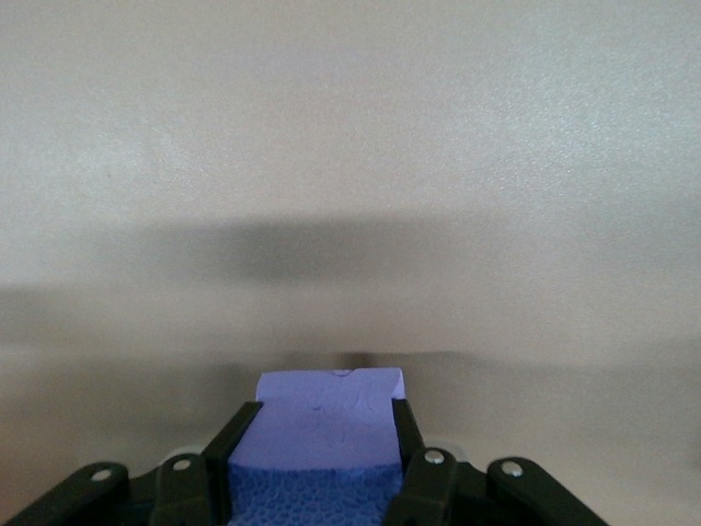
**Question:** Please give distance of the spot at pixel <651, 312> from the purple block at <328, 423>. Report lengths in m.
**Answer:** It's about 0.143 m.

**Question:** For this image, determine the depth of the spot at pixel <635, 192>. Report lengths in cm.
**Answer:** Looks like 17.1 cm.

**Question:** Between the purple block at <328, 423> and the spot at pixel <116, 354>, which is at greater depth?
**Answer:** The spot at pixel <116, 354>, by depth.

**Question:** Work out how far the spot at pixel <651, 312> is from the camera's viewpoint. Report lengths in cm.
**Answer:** The depth is 17.8 cm.

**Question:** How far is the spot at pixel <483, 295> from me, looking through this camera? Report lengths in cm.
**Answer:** 18.9 cm.

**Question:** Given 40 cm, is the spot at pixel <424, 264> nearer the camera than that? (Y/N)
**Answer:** Y

